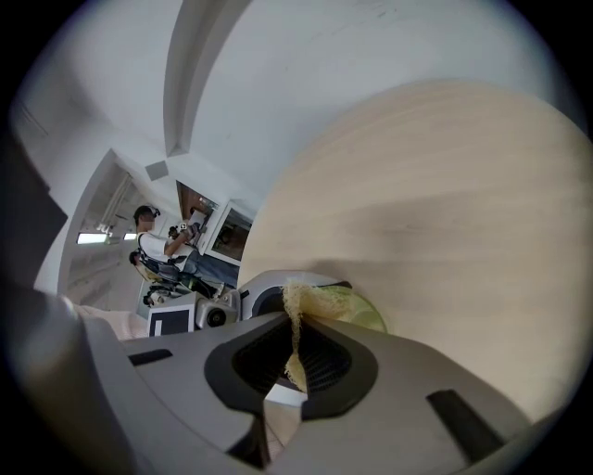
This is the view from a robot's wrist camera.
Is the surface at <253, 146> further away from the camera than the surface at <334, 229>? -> Yes.
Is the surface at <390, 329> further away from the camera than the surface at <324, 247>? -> No.
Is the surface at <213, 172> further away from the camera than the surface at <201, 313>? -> Yes.
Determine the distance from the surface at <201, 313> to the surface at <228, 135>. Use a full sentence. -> A straight line from the surface at <201, 313> to the surface at <228, 135> would be 40.0 inches long.
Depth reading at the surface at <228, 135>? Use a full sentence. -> From the lens, the surface at <228, 135> is about 28.4 inches away.
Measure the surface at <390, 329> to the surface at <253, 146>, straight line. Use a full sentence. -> A straight line from the surface at <390, 329> to the surface at <253, 146> would be 40.1 inches long.
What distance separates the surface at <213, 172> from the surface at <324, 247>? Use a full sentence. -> The actual distance between the surface at <213, 172> and the surface at <324, 247> is close to 53.3 inches.
